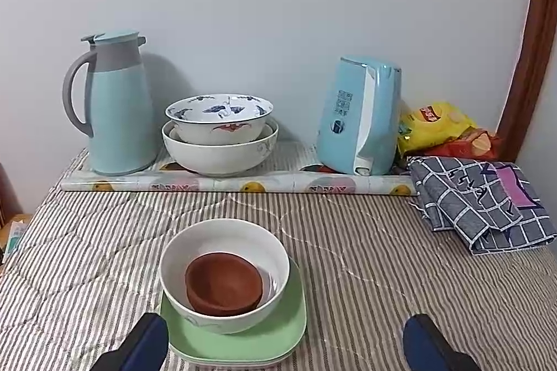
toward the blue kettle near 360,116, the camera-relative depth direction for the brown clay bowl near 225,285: farther
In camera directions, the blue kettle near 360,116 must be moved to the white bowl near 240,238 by 166 mm to the left, 189 mm down and 166 mm back.
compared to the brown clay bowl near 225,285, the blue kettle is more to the right in this shot.
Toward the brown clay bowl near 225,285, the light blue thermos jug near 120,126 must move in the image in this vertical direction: down.
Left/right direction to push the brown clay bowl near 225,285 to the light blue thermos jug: left.
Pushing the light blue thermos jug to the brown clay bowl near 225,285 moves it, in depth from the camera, closer
